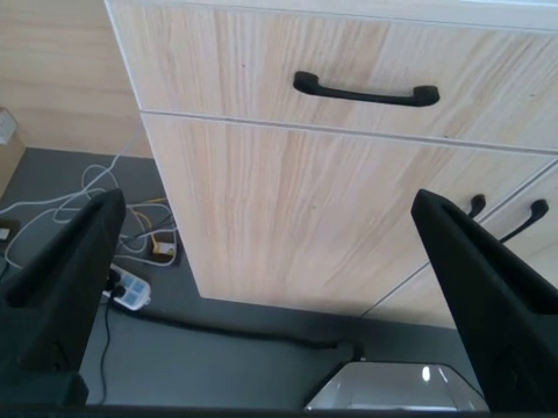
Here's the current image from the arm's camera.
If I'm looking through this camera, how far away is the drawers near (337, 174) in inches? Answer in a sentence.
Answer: The drawers near (337, 174) sit about 21.1 inches away.
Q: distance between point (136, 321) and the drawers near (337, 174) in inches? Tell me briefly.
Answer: Roughly 33.5 inches in a straight line.
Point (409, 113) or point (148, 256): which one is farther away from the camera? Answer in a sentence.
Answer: The more distant is point (148, 256).
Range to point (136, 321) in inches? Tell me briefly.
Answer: Close to 43.5 inches.
